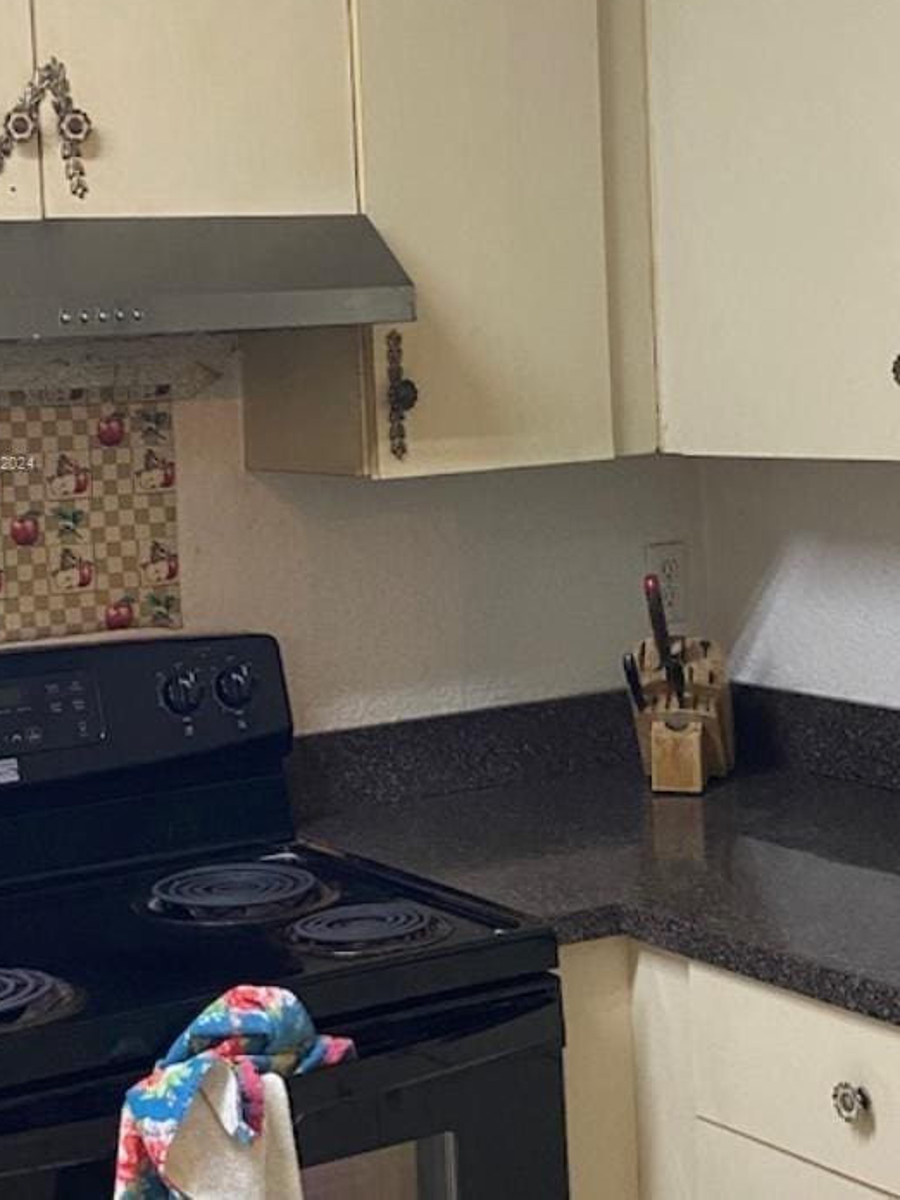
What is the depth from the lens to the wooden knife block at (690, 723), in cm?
286.3
